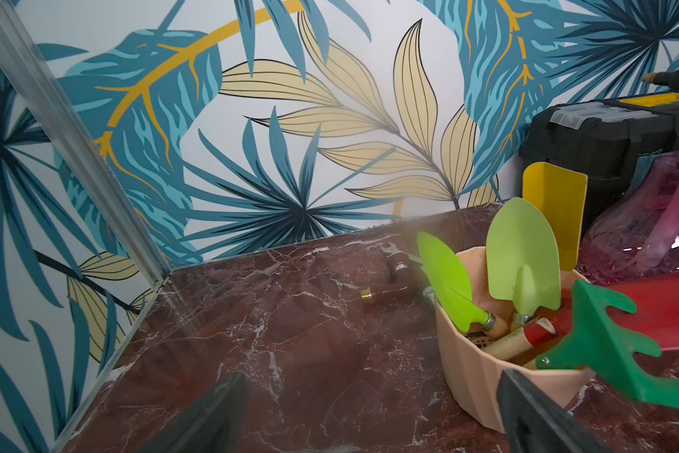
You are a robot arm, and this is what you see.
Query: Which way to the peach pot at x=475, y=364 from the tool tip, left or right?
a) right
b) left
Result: a
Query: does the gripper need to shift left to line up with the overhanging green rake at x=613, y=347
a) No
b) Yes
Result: a
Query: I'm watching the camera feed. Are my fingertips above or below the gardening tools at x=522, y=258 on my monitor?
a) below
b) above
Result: a
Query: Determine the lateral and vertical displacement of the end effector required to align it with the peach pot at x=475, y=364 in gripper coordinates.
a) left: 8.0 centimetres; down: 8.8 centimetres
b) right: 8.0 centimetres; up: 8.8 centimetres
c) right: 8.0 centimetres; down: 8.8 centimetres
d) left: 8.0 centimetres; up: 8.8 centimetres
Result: c
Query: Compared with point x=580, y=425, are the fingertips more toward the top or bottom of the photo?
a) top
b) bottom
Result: a
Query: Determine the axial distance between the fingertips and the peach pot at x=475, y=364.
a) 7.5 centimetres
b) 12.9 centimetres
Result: a
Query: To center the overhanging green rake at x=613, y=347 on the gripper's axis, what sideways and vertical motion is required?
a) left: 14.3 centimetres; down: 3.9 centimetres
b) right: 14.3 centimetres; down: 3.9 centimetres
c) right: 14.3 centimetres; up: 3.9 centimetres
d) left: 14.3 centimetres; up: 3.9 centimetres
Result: b
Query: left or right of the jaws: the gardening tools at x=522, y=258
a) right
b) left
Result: a
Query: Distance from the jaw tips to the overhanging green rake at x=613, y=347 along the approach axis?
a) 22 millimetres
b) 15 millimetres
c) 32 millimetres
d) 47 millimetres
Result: d
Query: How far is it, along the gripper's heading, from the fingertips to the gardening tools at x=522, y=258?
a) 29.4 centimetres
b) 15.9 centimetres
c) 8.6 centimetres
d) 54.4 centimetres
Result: b
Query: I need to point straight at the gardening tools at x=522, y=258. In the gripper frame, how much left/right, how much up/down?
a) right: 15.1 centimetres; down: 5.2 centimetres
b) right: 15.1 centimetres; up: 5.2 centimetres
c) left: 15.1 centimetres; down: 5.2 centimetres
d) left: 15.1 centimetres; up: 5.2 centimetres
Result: a
